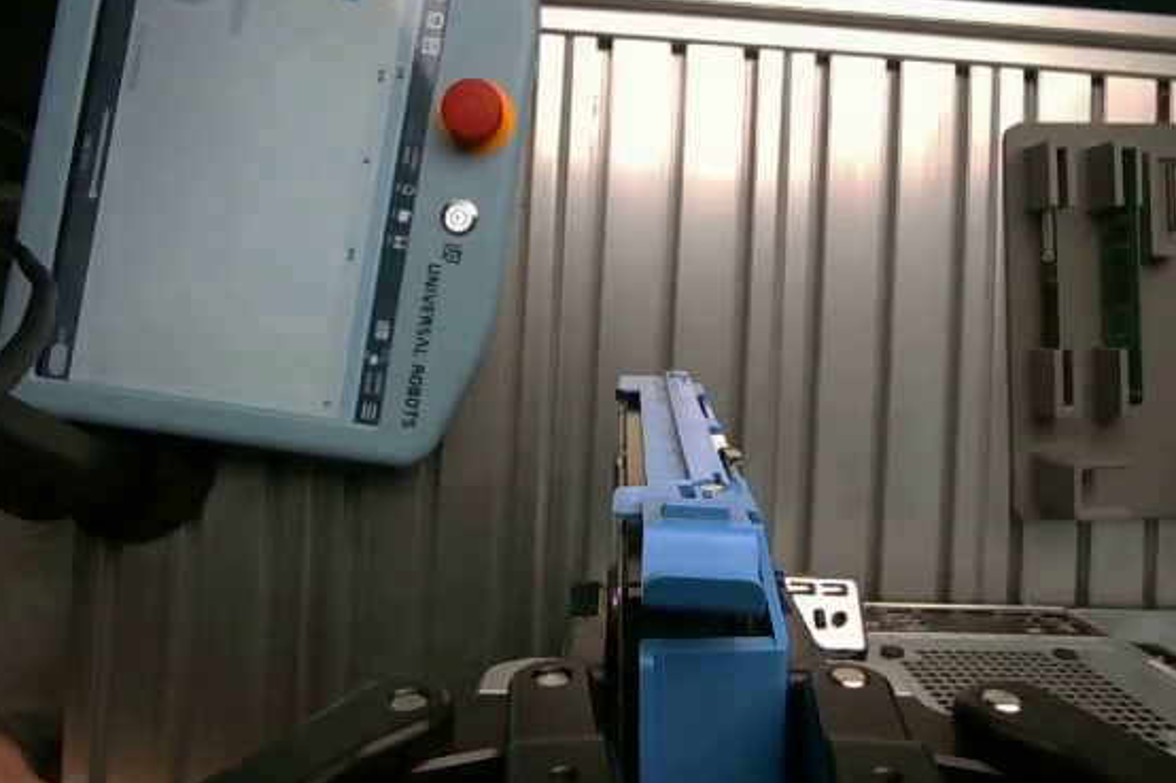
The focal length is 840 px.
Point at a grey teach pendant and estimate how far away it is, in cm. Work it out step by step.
Position in the image: (274, 134)
Opposite edges: (40, 102), (519, 189)
Apparent size = sqrt((519 - 40)^2 + (189 - 102)^2) = 487 px
Physical size: about 23.2 cm
Depth = focal length * physical size / apparent size = 840 * 23.2 / 487 = 40.0 cm
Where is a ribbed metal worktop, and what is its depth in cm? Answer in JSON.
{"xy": [867, 242], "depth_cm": 45.7}
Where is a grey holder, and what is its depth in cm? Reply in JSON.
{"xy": [1079, 476], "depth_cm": 42.0}
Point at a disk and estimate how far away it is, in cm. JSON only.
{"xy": [676, 476], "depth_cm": 14.5}
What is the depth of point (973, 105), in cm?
46.3
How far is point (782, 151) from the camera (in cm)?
45.7
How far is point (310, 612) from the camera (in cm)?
43.0
